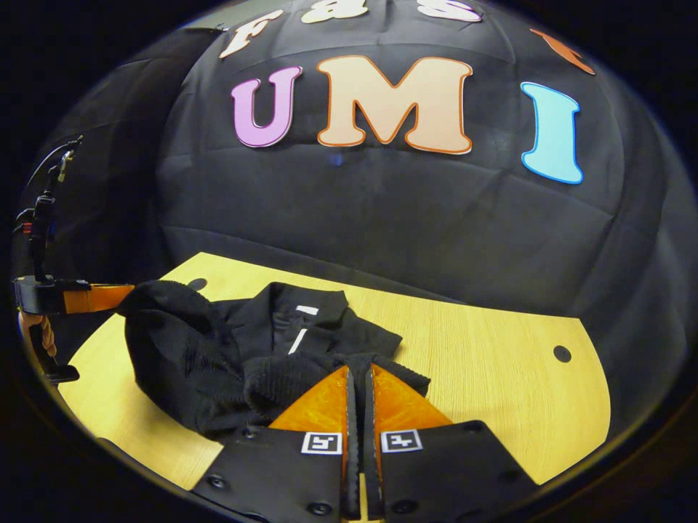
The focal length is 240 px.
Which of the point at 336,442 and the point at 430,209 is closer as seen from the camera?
the point at 336,442

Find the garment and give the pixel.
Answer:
(221, 356)

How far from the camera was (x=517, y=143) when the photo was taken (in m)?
0.36

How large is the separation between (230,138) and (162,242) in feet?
2.00

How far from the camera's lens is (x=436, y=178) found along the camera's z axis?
0.48 metres

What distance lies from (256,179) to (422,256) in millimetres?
523

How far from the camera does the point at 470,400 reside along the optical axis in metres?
0.24

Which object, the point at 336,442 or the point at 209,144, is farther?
the point at 209,144

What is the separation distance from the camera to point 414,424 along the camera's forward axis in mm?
70

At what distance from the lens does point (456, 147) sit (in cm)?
43.0

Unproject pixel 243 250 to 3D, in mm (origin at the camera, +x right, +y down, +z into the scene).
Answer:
(-368, -49, 781)

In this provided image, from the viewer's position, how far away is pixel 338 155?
543mm

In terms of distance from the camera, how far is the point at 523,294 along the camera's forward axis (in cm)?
47.3

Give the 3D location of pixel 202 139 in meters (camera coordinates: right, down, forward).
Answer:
(-0.478, -0.470, 0.579)

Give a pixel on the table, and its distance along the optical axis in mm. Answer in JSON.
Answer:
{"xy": [505, 363], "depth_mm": 288}

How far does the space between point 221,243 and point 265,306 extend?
545 mm

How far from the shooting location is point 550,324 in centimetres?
36.2

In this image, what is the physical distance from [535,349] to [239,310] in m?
0.54
